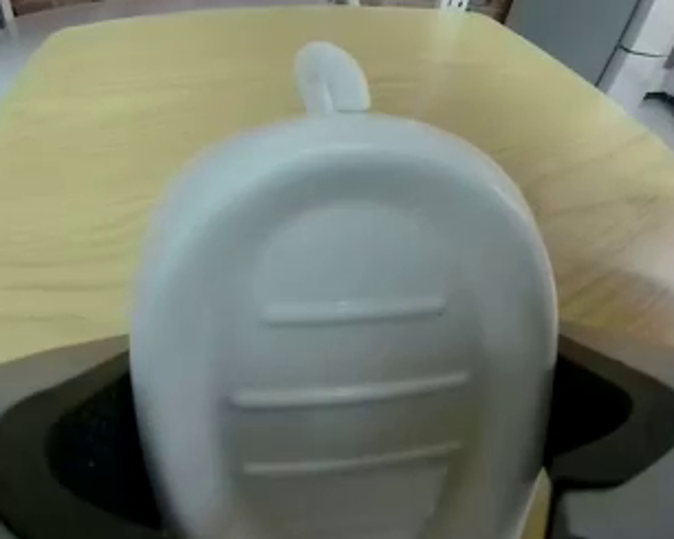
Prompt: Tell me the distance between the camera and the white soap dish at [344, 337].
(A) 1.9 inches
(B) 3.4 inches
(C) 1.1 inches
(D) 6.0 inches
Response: (B)

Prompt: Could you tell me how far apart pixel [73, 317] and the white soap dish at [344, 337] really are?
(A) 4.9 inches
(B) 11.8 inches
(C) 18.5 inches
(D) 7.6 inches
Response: (A)

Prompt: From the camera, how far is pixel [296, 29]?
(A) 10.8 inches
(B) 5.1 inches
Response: (A)

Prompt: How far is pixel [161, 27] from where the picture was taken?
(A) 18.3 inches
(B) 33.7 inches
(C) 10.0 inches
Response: (C)

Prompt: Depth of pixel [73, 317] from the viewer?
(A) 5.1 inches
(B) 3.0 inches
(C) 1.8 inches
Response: (A)

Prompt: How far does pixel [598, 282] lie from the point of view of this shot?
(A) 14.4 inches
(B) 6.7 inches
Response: (B)

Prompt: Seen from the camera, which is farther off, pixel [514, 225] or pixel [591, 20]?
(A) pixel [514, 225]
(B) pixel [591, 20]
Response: (B)

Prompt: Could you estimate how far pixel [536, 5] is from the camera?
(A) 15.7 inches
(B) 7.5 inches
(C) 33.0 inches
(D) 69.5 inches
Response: (C)

